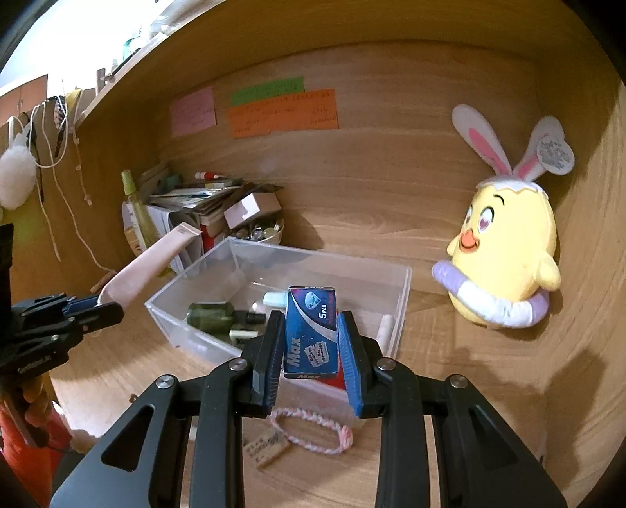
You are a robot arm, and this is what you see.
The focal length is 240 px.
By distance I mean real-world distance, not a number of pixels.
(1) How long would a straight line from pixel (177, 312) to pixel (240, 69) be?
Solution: About 15.5 inches.
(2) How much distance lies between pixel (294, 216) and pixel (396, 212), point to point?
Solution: About 7.1 inches.
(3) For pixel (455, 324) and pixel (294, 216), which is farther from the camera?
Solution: Pixel (294, 216).
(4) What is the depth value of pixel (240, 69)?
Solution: About 12.0 inches.
